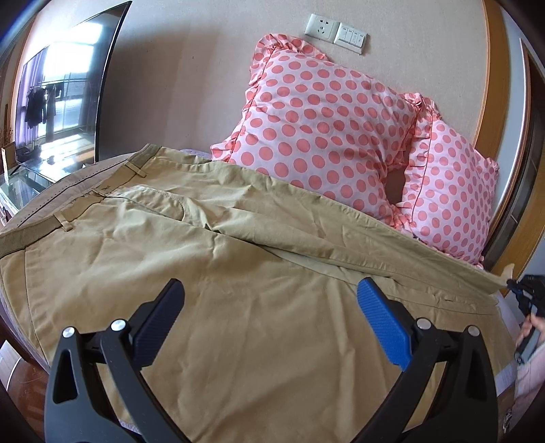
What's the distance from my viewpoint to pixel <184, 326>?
14.1 cm
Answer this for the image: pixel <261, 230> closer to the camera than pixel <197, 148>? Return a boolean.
true
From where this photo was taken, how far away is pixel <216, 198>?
33.7 cm
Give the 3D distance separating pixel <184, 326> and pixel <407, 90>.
73.1 cm
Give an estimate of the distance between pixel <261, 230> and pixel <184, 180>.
20.2 cm
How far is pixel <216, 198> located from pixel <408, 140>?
54.2 cm
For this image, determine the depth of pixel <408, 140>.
47.8 cm
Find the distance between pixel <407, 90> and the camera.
43.2 cm
